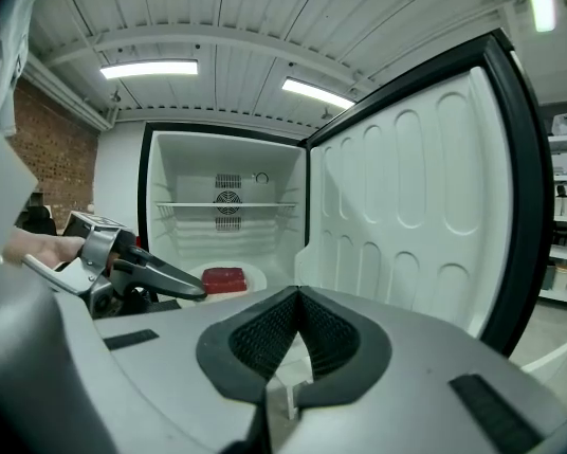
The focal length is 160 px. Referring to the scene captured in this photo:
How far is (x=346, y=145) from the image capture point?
9.99 inches

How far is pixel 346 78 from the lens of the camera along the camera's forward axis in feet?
4.834

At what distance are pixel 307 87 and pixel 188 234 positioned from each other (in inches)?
82.82

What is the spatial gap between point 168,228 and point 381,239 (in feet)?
1.692

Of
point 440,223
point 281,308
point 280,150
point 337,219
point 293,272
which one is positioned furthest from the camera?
point 293,272

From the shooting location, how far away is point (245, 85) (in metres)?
1.921

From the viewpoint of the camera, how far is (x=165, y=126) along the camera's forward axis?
273 millimetres

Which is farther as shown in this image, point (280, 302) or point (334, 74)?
point (334, 74)

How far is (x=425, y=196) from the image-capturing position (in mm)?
136

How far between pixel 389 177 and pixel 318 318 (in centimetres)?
19.3

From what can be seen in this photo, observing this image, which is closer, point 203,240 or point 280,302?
point 280,302

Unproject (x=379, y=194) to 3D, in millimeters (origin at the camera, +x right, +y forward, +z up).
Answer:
(136, 201, 45)

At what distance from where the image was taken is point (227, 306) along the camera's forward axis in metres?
0.084

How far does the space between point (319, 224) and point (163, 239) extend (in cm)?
39.6

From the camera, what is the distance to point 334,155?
0.289 m

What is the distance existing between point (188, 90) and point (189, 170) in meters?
2.757

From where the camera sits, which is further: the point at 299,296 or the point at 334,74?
the point at 334,74

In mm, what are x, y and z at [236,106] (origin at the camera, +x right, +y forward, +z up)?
(-951, 2530, 2263)

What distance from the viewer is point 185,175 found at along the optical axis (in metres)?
0.479

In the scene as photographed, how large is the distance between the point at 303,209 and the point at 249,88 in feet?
8.934

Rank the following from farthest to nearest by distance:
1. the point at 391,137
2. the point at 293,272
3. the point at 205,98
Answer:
the point at 205,98 → the point at 293,272 → the point at 391,137

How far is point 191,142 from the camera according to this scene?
1.068 ft

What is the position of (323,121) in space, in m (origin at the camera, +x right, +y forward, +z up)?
(0.861, 3.064, 2.369)
